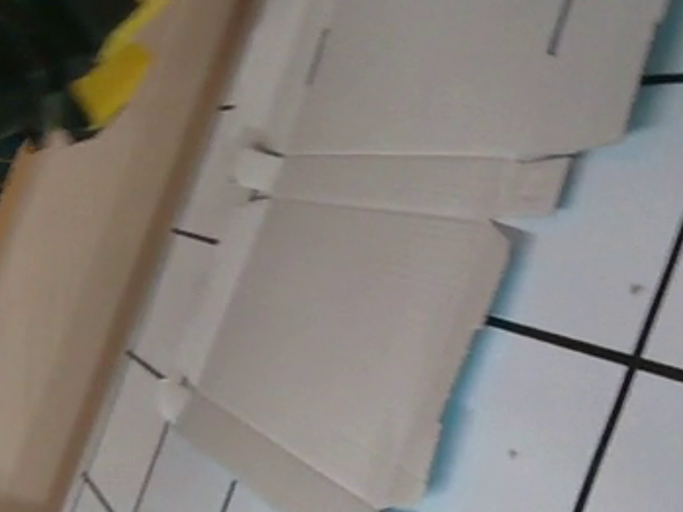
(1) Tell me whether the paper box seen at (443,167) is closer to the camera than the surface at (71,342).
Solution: yes
